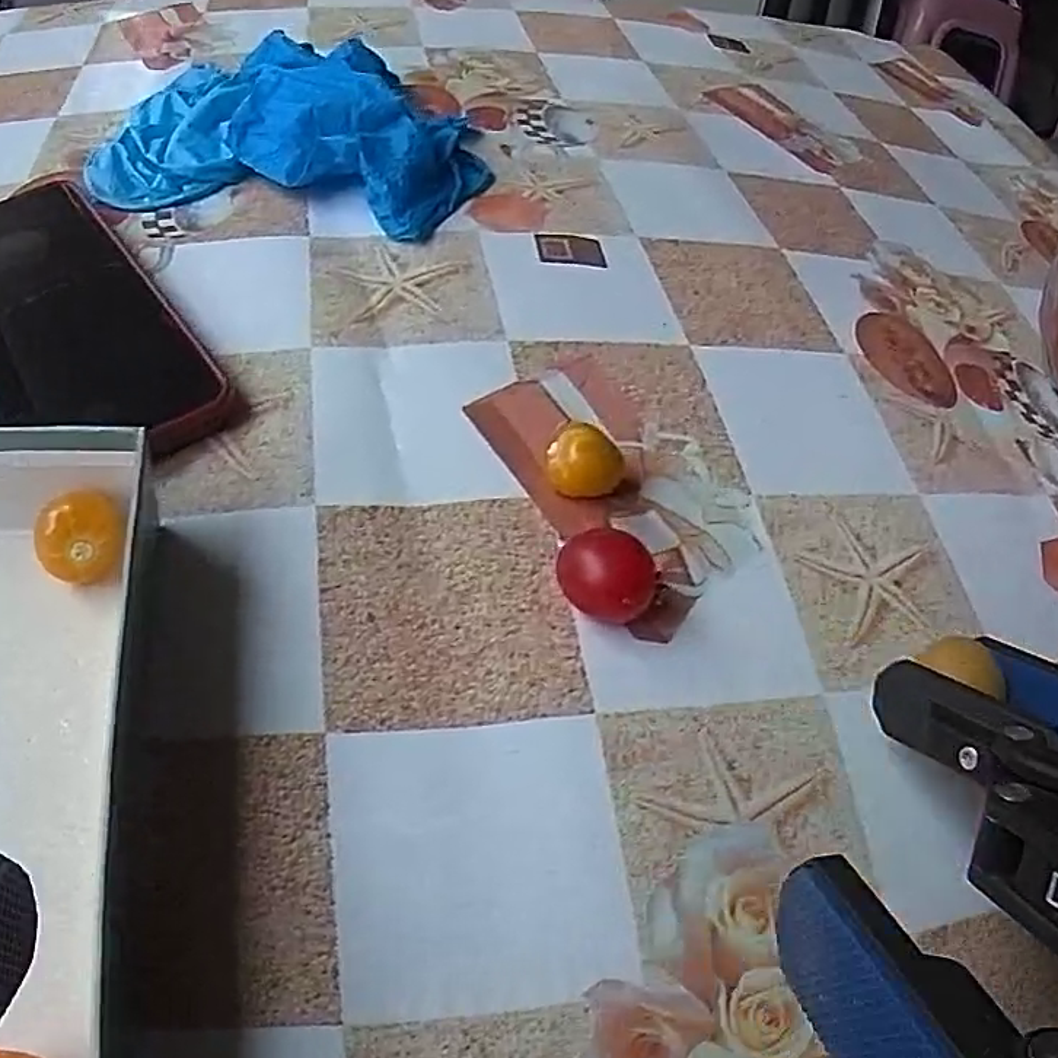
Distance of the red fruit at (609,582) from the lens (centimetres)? 21.0 cm
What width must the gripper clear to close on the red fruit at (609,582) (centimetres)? 2.5 cm
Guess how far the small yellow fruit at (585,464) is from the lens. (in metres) 0.233 m
